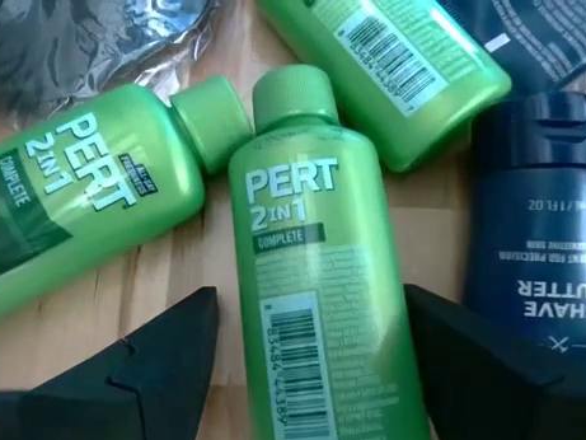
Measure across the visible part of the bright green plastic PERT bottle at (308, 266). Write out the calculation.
Real size ~ 3.7 cm
Opposite edges: (237, 273), (397, 258)
Size in the image = sqrt((397 - 237)**2 + (273 - 258)**2) = 161 px
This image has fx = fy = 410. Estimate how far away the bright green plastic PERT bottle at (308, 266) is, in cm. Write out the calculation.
Distance from the camera = focal length * real size / size in the image = 410 * 3.7 / 161 = 9.4 cm
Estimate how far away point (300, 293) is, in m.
0.09
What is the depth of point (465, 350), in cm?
7.5
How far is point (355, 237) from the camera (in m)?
0.09
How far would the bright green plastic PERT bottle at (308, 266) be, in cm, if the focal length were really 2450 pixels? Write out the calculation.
Distance from the camera = focal length * real size / size in the image = 2450 * 3.7 / 161 = 56.3 cm
